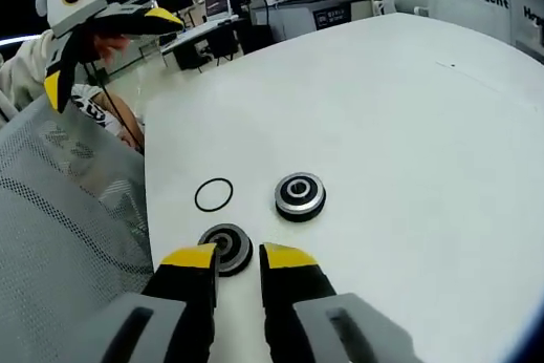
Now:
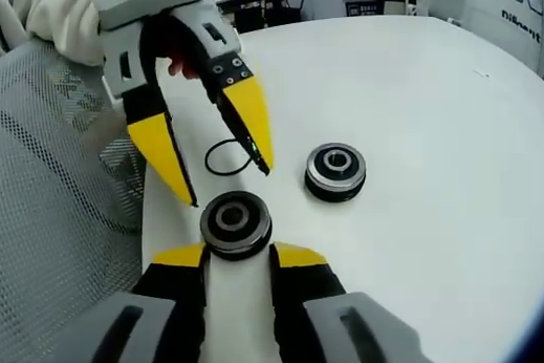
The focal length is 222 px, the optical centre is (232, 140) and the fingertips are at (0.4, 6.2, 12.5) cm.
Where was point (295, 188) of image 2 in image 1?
[268, 214]
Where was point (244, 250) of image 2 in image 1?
[231, 269]
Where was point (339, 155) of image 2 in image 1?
[299, 184]
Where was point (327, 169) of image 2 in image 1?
[291, 197]
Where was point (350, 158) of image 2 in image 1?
[309, 185]
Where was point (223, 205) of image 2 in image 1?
[213, 236]
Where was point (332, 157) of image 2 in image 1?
[294, 187]
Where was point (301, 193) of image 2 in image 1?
[274, 217]
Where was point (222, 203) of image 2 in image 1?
[212, 234]
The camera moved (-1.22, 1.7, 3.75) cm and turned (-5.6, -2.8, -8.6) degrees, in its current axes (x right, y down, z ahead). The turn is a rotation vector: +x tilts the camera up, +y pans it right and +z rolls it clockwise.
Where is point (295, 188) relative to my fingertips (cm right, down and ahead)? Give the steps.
In image 1: (268, 214)
Lens distortion: small
Corrected for the turn = (268, 214) rotated by (5.6, 2.8, 8.6) degrees = (268, 196)
Shift in x = 268 - 295 = -27 px
Pixels from centre = 268 - 232 = 36 px
Depth = (focal length * move right - pixels from centre * move ahead) / shift = (222 * (-1.22) - 36 * 3.75) / (-27) = (-270.84 - 135) / (-27) = -405.84 / (-27) = 15.0 cm
Right of the camera: about 4.4 cm
Down from the camera: about 3.4 cm
Offset = (right, down, depth) - fingertips = (4.4, 3.4, 15.0) - (0.4, 6.2, 12.5) = (4.0, -2.8, 2.5) cm
Between the fingers? no
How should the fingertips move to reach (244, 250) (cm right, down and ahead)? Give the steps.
In image 1: (231, 269)
Lens distortion: too large to triangulate
Depth: about 10.8 cm
Right of the camera: about 0.6 cm
Down from the camera: about 5.9 cm
Offset = (right, down, depth) - fingertips = (0.6, 5.9, 10.8) - (0.4, 6.2, 12.5) = (0.2, -0.3, -1.7) cm
Between the fingers? yes
